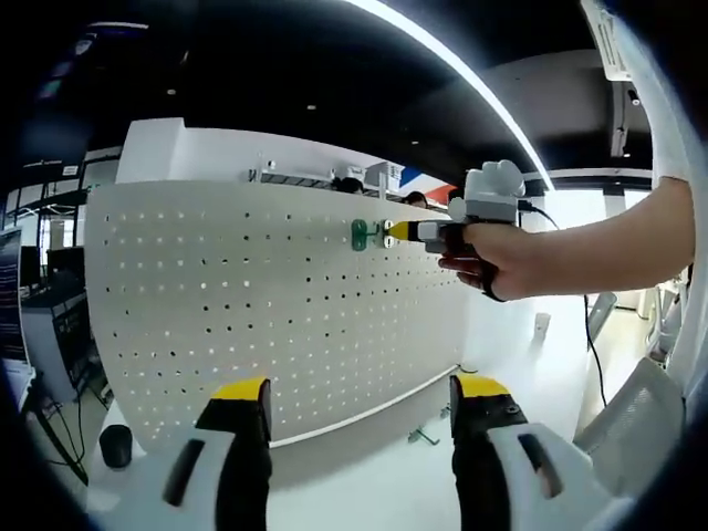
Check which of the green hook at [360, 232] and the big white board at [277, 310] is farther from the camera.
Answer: Between the green hook at [360, 232] and the big white board at [277, 310], the one lying at greater depth is the green hook.
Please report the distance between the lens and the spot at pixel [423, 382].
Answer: The spot at pixel [423, 382] is at a depth of 0.457 m.
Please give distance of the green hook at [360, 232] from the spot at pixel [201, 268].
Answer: The direct distance between the green hook at [360, 232] and the spot at pixel [201, 268] works out to 0.211 m.
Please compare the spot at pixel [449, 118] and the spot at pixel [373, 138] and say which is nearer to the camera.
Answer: In the depth comparison of the spot at pixel [449, 118] and the spot at pixel [373, 138], the closer one is the spot at pixel [449, 118].
